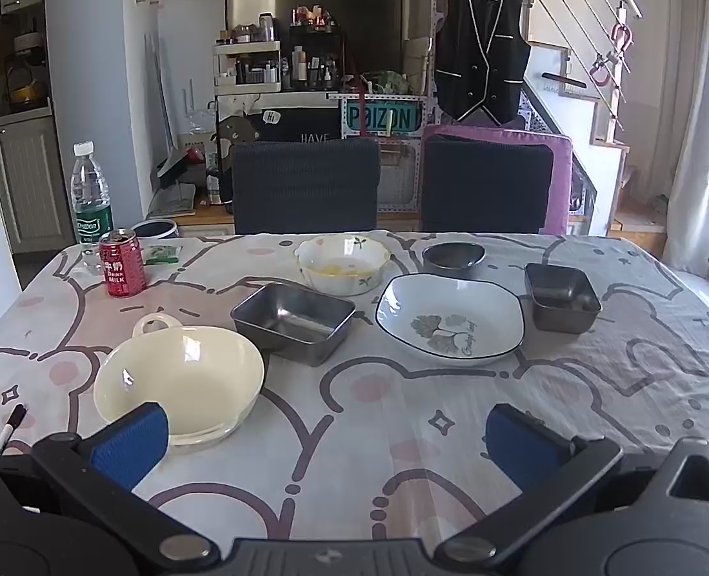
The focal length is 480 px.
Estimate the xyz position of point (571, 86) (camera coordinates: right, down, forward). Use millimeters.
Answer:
(1126, -1034, 2142)

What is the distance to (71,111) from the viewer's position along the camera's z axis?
1.97 m

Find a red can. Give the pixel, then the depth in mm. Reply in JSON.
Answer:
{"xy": [122, 264], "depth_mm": 656}

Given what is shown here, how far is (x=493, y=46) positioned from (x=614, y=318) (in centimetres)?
176.8

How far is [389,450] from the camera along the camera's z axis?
449 mm

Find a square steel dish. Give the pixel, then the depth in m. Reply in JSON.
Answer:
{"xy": [293, 319], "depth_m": 0.643}

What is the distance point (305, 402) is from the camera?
0.51 meters

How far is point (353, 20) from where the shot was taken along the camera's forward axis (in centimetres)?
233.6

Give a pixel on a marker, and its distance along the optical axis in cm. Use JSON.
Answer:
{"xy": [8, 427], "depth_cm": 41.5}

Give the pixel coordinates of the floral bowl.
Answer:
(342,265)

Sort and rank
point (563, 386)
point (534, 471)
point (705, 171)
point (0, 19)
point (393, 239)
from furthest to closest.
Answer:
point (705, 171) > point (0, 19) > point (393, 239) > point (563, 386) > point (534, 471)

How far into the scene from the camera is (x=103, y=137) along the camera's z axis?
2.06m

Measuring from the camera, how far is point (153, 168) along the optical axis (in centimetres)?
239.6

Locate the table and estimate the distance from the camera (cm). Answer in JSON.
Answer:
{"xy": [457, 436], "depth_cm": 46.7}

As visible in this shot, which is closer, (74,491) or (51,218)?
(74,491)

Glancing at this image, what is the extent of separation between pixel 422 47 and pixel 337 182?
1341 millimetres

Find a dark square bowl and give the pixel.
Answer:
[562,297]

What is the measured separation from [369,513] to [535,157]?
45.51 inches

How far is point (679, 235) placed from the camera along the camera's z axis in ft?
8.17

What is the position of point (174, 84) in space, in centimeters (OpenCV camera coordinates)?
(-100.4, -115.8, 242.1)

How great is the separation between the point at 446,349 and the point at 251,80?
6.573 ft

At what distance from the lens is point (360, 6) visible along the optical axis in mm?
2304

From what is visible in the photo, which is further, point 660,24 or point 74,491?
point 660,24
